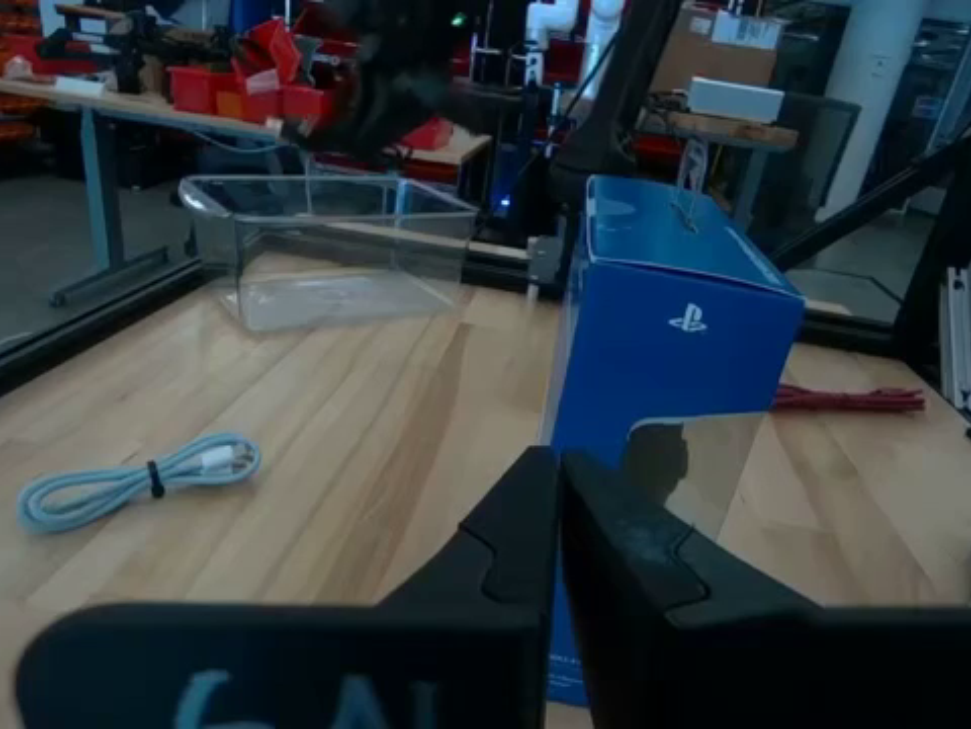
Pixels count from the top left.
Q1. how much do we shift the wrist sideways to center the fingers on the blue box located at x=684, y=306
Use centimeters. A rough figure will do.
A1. Around 4cm to the right.

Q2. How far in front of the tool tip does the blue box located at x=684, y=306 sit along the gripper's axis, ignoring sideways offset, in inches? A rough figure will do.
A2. It's 4in.

